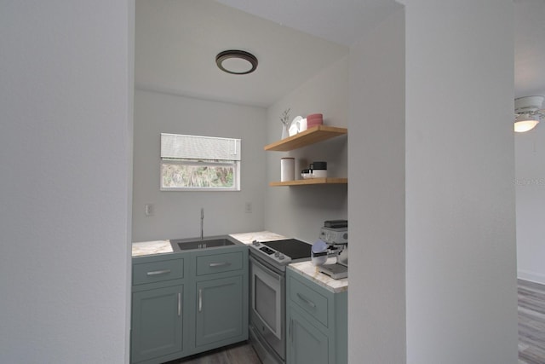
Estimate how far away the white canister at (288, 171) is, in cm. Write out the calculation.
Edges: (287, 157), (287, 181)
True span ≈ 23.6 cm
Span in the image = 181 − 157 = 24 px
Focal length ≈ 250 px
Distance = focal length × true span / span in the image = 250 × 23.6 / 24 = 245.8 cm
